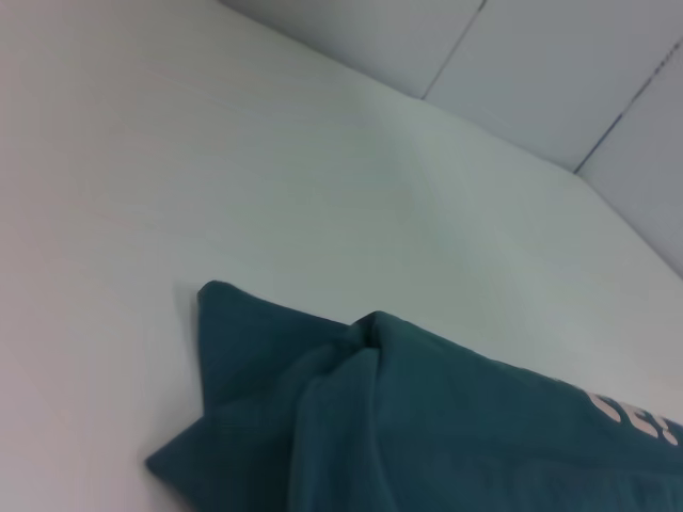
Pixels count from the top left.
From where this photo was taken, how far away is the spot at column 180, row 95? Approx. 0.568 metres
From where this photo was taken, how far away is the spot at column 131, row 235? Approx. 0.372 metres
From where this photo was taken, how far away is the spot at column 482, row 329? Approx. 0.519 metres
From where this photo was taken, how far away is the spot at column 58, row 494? Approx. 0.231 metres
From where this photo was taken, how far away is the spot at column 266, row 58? Approx. 0.793 metres
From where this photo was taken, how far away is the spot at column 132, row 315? Approx. 0.321 metres
